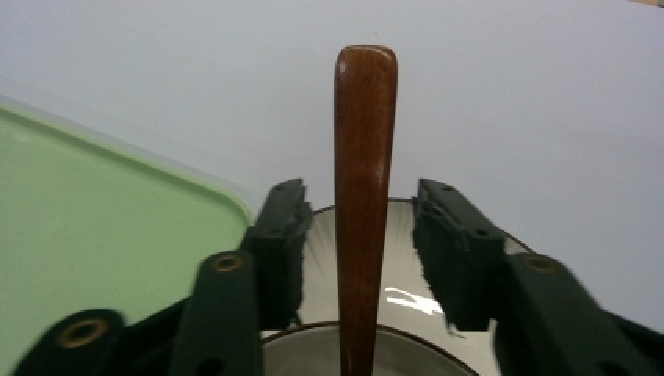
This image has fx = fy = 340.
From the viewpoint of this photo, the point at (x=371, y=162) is 72 mm away.
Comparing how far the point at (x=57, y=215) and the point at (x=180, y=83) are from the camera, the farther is the point at (x=180, y=83).
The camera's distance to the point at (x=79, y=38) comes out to 252 mm.
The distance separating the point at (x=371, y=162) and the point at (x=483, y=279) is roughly 34 mm.
